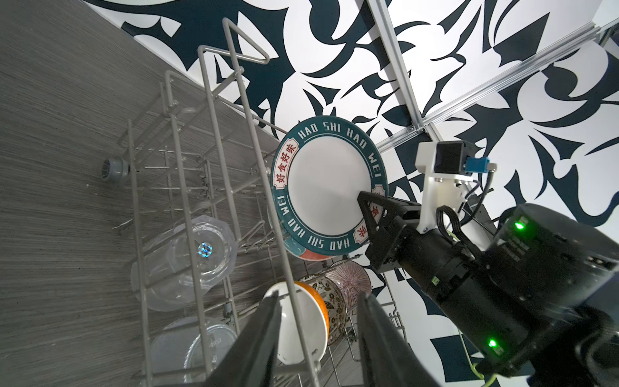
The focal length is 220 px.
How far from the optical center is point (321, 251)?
1.107ft

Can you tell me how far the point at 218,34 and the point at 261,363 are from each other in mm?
555

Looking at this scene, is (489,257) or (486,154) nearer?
(489,257)

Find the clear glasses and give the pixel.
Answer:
[218, 256]

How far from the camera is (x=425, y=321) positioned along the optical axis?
681 mm

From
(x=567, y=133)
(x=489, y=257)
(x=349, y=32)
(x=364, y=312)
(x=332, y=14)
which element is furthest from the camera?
(x=567, y=133)

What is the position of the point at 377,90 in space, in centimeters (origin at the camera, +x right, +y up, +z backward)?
(19.9, 28.7, -69.4)

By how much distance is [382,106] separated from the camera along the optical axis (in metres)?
0.757

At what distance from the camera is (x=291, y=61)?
1.796ft

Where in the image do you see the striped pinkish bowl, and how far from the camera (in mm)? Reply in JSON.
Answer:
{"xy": [349, 280], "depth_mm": 476}

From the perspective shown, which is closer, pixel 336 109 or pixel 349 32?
pixel 349 32

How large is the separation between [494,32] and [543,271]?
2.435ft

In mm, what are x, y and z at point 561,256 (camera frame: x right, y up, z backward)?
(155, -42, -136)

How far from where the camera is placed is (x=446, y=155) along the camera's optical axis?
0.217 m

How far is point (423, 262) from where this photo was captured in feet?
0.715

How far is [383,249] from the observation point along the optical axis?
23.1cm

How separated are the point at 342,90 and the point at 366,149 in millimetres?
410

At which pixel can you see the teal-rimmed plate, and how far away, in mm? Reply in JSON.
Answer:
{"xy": [325, 188], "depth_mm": 347}

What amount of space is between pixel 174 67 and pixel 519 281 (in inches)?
24.93

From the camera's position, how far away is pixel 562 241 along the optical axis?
135mm
